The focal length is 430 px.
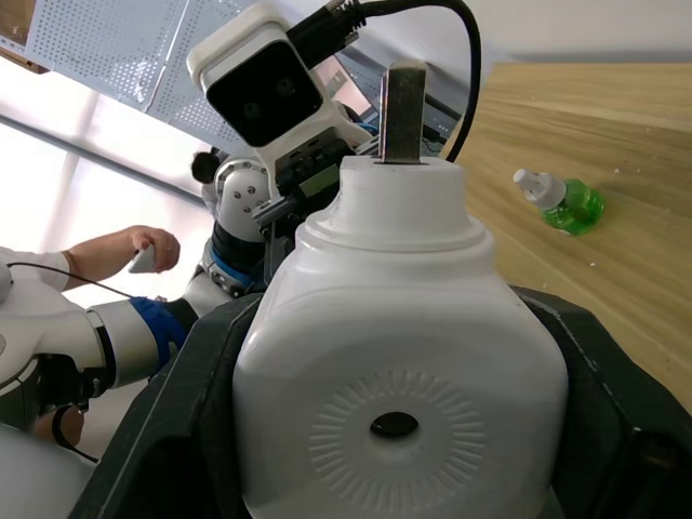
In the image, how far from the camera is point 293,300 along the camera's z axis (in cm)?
6.7

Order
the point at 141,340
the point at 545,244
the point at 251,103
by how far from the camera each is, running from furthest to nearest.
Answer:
the point at 545,244
the point at 141,340
the point at 251,103

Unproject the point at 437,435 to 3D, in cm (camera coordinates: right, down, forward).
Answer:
(1.5, 3.0, 7.1)

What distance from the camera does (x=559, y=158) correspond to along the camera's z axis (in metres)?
0.455

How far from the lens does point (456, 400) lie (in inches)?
2.69

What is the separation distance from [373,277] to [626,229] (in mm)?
371

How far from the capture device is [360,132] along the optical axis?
211 millimetres

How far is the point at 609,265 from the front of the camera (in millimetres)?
357

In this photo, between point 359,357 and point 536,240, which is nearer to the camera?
point 359,357

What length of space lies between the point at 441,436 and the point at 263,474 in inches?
1.20

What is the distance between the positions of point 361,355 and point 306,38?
0.148 metres

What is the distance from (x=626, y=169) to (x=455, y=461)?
0.399 m

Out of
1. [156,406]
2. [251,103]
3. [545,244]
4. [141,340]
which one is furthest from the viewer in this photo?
[545,244]

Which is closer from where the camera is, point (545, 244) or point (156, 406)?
point (156, 406)

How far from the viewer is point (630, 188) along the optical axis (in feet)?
1.197

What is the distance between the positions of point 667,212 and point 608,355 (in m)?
0.343

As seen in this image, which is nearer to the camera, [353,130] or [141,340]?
[353,130]

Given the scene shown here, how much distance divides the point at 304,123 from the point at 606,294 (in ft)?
0.973

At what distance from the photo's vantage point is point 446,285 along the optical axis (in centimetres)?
6.7

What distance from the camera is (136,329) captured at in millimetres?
311

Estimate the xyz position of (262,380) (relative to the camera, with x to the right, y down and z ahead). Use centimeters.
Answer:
(-1.3, 1.8, 6.5)

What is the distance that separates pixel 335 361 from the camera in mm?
66

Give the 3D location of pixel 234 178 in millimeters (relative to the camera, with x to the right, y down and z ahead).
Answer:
(-79, -57, 300)
